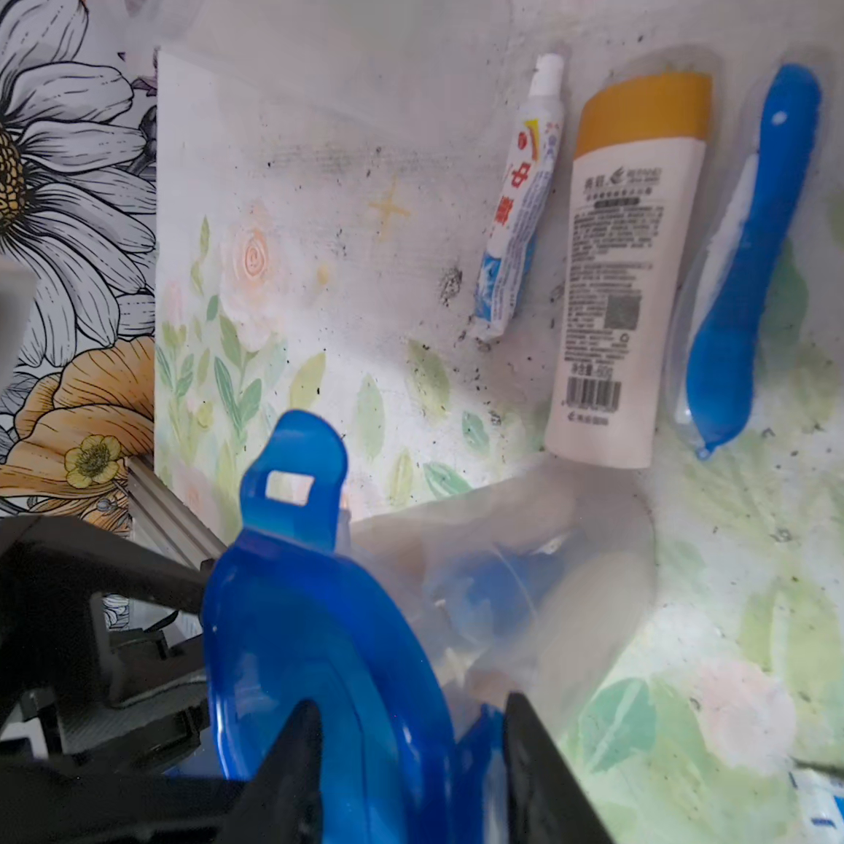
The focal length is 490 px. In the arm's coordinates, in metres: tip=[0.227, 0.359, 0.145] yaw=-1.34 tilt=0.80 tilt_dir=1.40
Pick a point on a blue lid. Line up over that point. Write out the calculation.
Blue lid: pixel (307, 629)
Where the gripper would land: (635, 541)
Gap right in the image: about -0.018 m
Gap up in the image: about 0.015 m (as if seen from straight overhead; perspective puts the point's pixel below the landing spot)
Image right, in the arm's axes = (cos(yaw), sin(yaw)) = (cos(-1.34), sin(-1.34)) = (0.229, -0.973)
Image up, in the arm's axes = (-sin(yaw), cos(yaw)) = (0.973, 0.229)
Move = gap right * image right + gap up * image up = -0.018 * (0.229, -0.973) + 0.015 * (0.973, 0.229) = (0.010, 0.021) m
New position = tip + move = (0.227, 0.359) + (0.010, 0.021) = (0.237, 0.380) m
Distance to move = sqrt(0.010^2 + 0.021^2) = 0.023 m
Lined up to begin with (within 0.02 m)? 0.023 >= 0.02, so no
